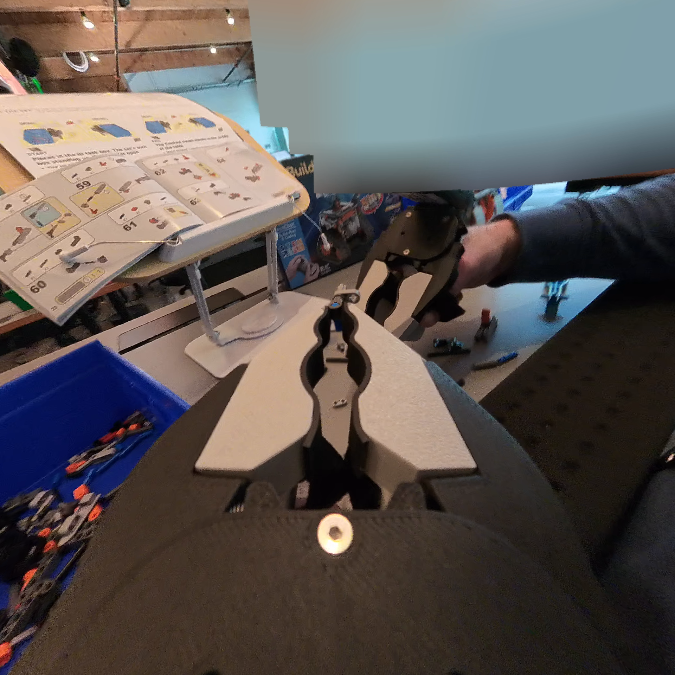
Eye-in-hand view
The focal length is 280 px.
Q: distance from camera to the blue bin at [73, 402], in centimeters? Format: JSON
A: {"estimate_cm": 30.7}
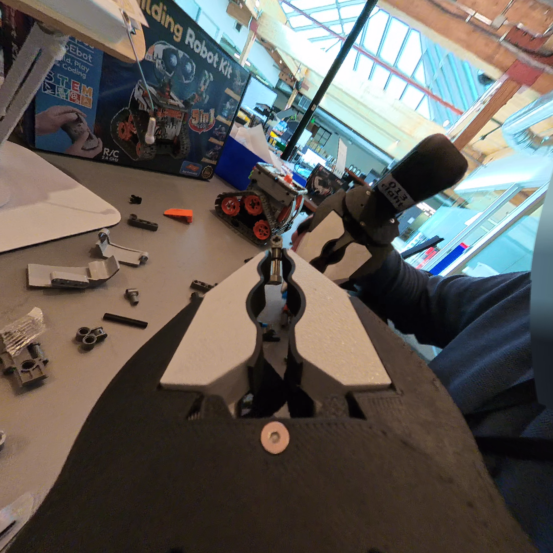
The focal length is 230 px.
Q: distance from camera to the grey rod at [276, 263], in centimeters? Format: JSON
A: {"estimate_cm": 13.5}
